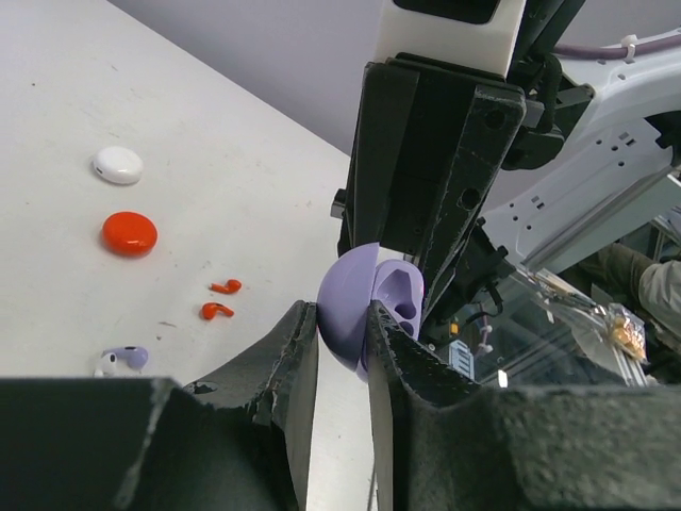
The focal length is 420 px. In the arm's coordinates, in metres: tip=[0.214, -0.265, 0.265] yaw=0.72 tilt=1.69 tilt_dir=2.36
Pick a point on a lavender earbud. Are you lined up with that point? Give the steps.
Lavender earbud: pixel (135, 356)
Going straight down, the gripper lands at: (341, 310)
Offset right in the image ≈ -0.069 m
Offset up in the image ≈ 0.095 m (as if seen from straight overhead; perspective puts the point's pixel below the landing spot)
Image right, in the arm's axes = (cos(yaw), sin(yaw)) = (cos(0.72), sin(0.72)) = (0.752, 0.659)
Image up, in the arm's axes = (-sin(yaw), cos(yaw)) = (-0.659, 0.752)
Move = offset right · image right + offset up · image up = -0.069 · (0.752, 0.659) + 0.095 · (-0.659, 0.752) = (-0.114, 0.026) m
Target = tip + move = (0.214, -0.265) + (-0.114, 0.026) = (0.100, -0.239) m
Length of the move = √((-0.114)² + 0.026²) = 0.117 m
Lined up (within 0.02 m)? 0.117 ≥ 0.02, so no
